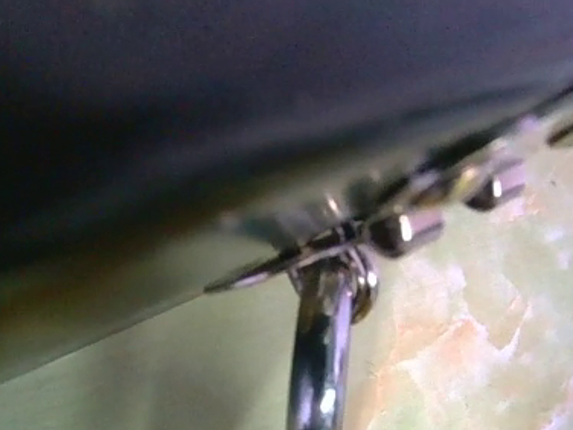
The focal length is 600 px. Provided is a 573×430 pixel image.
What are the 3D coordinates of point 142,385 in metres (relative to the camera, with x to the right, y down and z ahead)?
(-0.024, 0.028, 0.097)

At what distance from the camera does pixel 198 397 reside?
10.1 centimetres

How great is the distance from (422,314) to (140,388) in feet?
0.223

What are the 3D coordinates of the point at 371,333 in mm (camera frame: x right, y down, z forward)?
(18, 25, 126)

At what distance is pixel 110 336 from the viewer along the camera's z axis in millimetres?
97

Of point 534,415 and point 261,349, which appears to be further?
point 534,415

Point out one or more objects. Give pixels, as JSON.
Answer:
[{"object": "metal ring", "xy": [346, 272]}]

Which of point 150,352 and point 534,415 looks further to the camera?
point 534,415

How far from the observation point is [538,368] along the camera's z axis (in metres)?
0.151

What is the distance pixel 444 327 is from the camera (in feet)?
0.453

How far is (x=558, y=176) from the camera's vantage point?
0.188 m

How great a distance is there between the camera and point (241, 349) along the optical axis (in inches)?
4.28

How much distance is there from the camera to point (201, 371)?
0.103m

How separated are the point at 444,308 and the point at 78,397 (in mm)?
86

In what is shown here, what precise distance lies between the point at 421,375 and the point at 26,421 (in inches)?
3.17

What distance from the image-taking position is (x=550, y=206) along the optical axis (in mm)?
180
